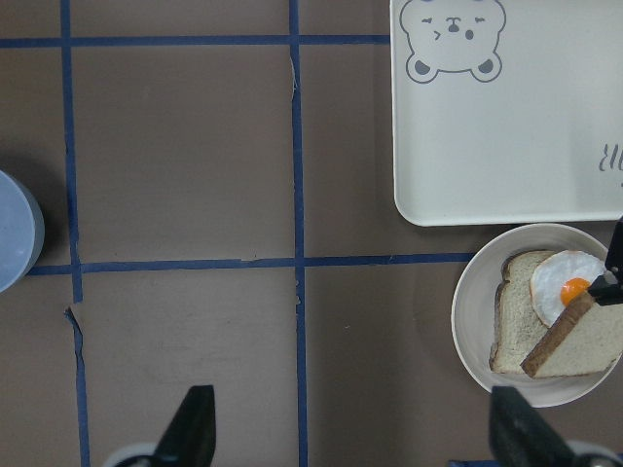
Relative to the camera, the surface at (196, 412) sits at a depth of 12.7 cm.
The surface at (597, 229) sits 50.8 cm from the camera.
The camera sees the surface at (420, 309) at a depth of 50.2 cm.
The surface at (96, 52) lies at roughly 47.6 cm from the camera.
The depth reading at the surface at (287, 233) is 49.3 cm.
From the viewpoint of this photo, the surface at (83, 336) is 48.9 cm away.
